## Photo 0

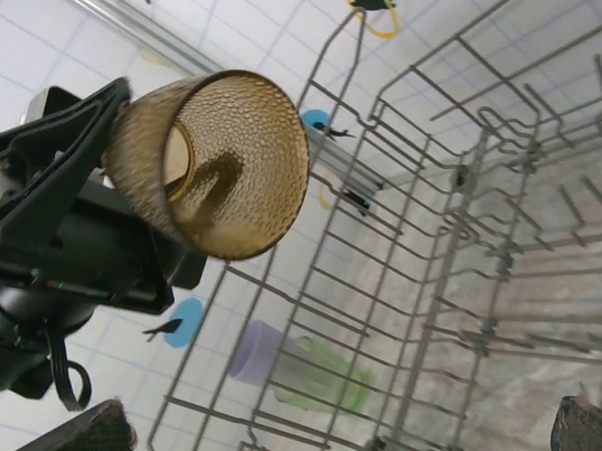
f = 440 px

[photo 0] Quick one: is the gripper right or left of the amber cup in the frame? right
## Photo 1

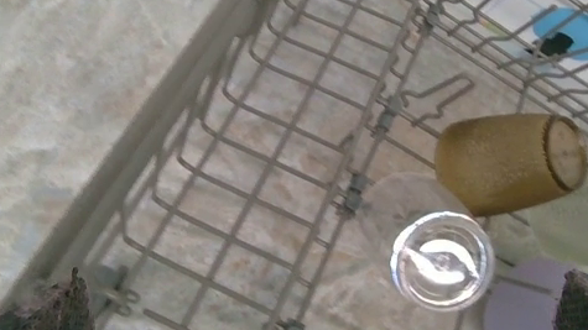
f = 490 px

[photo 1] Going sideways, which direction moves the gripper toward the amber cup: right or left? right
